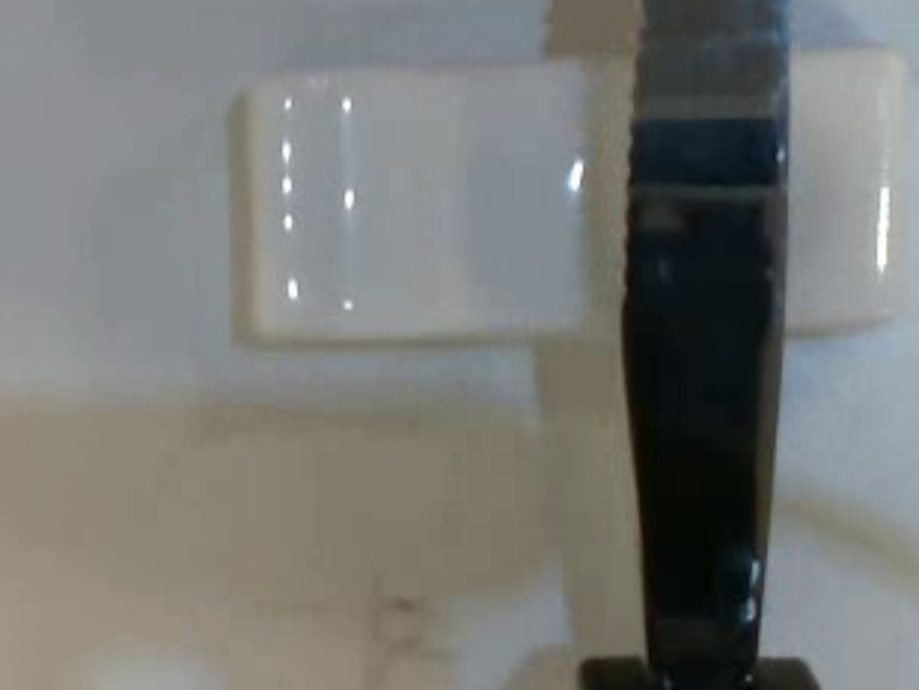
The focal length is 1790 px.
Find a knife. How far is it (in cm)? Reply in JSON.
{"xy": [709, 331], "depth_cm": 15.9}
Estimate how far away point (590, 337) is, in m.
0.21
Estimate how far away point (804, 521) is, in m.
0.22
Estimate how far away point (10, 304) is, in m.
0.22
